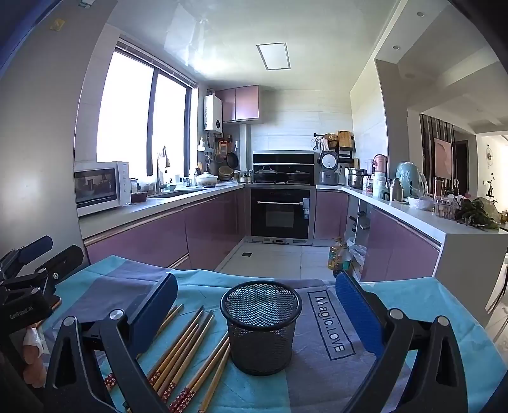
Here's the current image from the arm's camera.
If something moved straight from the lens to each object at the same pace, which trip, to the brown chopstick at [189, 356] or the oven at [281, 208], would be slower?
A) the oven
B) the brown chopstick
A

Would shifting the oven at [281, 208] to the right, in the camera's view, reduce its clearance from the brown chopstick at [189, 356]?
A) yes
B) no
B

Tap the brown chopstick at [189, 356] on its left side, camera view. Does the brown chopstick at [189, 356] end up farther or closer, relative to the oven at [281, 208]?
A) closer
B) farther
A

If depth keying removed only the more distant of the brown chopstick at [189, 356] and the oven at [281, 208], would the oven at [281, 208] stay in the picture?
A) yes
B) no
B

